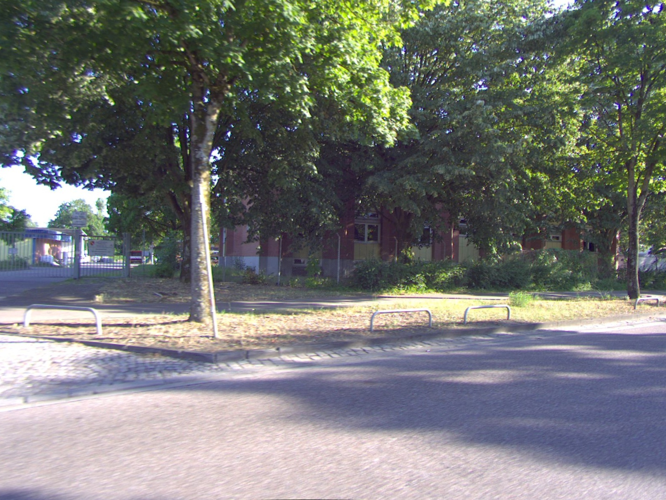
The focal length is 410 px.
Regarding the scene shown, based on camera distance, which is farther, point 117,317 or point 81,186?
point 81,186

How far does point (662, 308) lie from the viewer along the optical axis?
44.8ft

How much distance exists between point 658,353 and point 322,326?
5.57 m

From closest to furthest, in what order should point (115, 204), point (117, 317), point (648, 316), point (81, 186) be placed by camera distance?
point (117, 317)
point (648, 316)
point (81, 186)
point (115, 204)

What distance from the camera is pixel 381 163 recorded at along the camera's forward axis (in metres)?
18.2

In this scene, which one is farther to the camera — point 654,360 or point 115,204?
point 115,204

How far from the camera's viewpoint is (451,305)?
11.8 meters

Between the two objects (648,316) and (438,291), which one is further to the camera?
(438,291)

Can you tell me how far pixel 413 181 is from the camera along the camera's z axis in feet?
45.9

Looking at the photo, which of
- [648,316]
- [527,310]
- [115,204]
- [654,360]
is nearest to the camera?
[654,360]

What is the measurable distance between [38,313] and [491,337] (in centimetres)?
931

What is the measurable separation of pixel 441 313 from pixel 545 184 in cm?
1197

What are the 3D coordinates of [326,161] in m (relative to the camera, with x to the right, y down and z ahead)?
(-0.31, -3.57, 17.36)

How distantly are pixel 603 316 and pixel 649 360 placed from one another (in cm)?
579

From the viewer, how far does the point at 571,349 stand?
7.25 meters

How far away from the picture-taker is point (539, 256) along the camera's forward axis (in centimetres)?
2186

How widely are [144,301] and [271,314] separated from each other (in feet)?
13.8

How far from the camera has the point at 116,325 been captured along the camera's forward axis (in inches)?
283

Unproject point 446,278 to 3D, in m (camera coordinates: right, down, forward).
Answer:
(4.95, 1.21, 18.37)

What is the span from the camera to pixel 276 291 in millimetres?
14030

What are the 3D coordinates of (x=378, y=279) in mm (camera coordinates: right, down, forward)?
(1781, 1142, 16376)

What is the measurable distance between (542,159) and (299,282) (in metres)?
10.5

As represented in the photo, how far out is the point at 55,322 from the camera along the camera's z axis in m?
7.34
